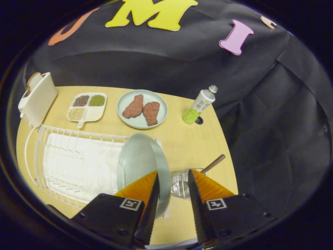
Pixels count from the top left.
depth of the spot at (255,145): 24.0 inches
the green-bottomed bottle at (199,105) vs the spoon at (213,163) closest: the spoon
straight-line distance the green-bottomed bottle at (199,105) to the spot at (192,112): 2.2 inches
the spot at (169,158) range from camera: 14.6 inches
Euclidean the light wooden table at (189,142)–the spoon at (213,163): 7.6 inches
the spot at (117,105)–the spot at (192,150) distance: 14.2 inches
straight-line distance the spot at (120,163) to the spot at (169,158): 6.6 inches
camera depth of the spot at (192,112): 16.9 inches
